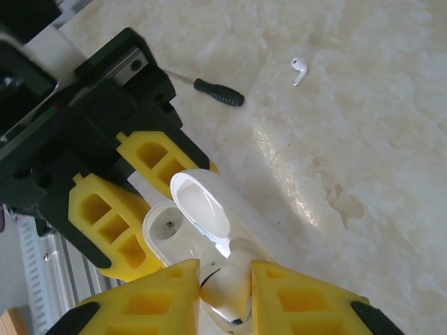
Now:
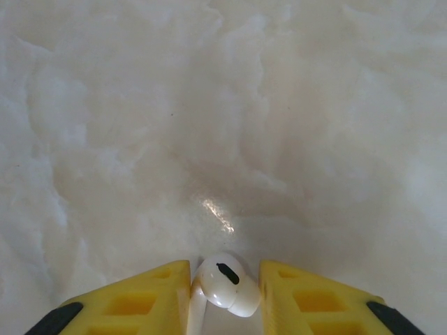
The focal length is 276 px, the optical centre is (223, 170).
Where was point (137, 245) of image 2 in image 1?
[288, 55]
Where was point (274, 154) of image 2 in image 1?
[339, 32]
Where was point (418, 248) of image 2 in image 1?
[376, 61]
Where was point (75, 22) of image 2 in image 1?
out of view
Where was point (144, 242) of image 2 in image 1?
[291, 54]
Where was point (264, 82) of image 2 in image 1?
[343, 9]
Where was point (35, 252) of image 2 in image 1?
[254, 55]
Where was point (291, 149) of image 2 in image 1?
[345, 31]
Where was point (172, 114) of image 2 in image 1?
[308, 18]
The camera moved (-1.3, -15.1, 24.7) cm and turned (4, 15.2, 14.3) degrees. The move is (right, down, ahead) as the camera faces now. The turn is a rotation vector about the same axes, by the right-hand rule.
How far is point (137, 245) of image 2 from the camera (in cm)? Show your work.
Same point in image 1: (288, 55)
Lens distortion: small
Corrected for the turn = (288, 55) rotated by (-4, -15.2, -14.3) degrees = (187, 75)
Parallax in y = 75 - 245 = -170 px
Pixels from centre = 75 - 170 = -95 px
Depth = (focal length * move down - pixels from centre * move ahead) / parallax = (276 * (-15.1) - (-95) * 24.7) / (-170) = (-4167.6 - (-2346.5)) / (-170) = -1821.1 / (-170) = 10.7 cm
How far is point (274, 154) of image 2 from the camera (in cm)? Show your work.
Same point in image 1: (339, 32)
Lens distortion: small
Corrected for the turn = (339, 32) rotated by (-4, -15.2, -14.3) degrees = (227, 49)
Parallax in y = 49 - 154 = -105 px
Pixels from centre = 49 - 170 = -121 px
Depth = (focal length * move down - pixels from centre * move ahead) / parallax = (276 * (-15.1) - (-121) * 24.7) / (-105) = (-4167.6 - (-2988.7)) / (-105) = -1178.9 / (-105) = 11.2 cm
